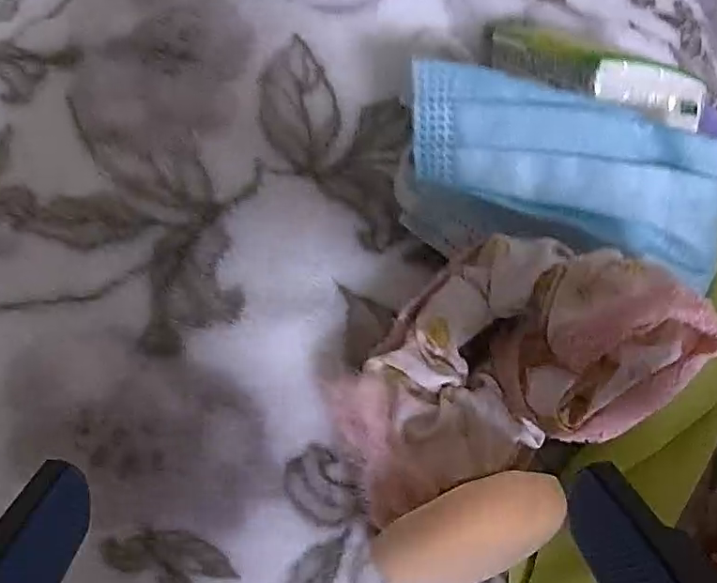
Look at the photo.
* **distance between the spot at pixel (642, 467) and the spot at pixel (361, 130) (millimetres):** 131
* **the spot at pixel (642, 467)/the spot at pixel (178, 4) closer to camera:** spot at pixel (642, 467)
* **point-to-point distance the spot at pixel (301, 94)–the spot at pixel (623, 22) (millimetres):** 156
